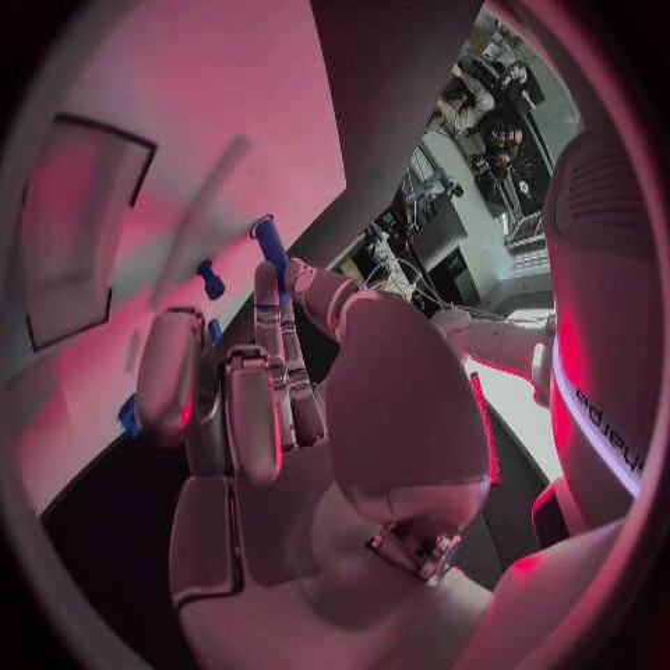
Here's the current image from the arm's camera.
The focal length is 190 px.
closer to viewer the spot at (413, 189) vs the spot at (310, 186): the spot at (310, 186)
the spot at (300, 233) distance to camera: 22.3 cm
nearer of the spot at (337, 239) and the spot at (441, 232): the spot at (337, 239)
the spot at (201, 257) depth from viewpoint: 10.1 cm
